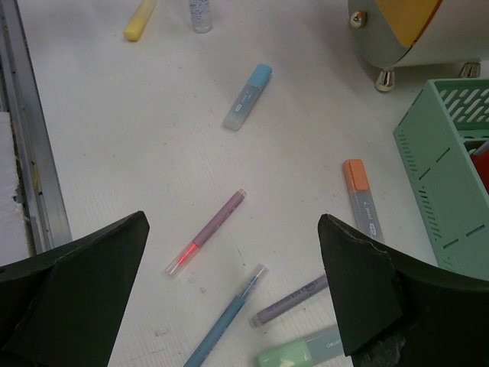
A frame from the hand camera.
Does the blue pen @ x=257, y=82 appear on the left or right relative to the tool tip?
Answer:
Right
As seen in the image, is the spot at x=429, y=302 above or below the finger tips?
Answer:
Below
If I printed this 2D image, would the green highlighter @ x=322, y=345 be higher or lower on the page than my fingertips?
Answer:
Lower
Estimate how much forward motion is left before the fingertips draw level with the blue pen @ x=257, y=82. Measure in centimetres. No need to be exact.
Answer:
29 cm
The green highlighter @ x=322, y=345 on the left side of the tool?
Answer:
No
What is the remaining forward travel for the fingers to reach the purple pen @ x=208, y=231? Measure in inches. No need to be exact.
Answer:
3 in
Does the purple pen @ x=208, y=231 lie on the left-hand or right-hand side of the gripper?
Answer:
Left
